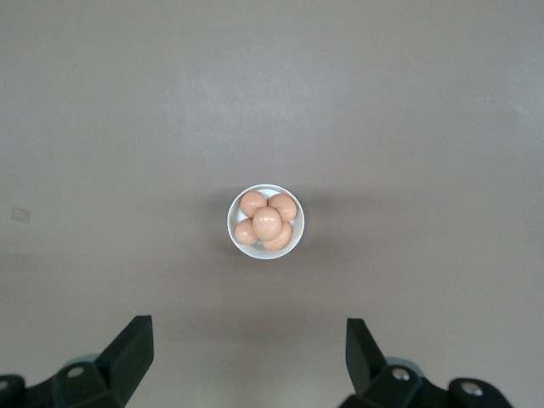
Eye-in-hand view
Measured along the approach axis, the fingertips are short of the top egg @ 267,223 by 326 millimetres.
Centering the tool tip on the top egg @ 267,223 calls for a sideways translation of 4 millimetres right.
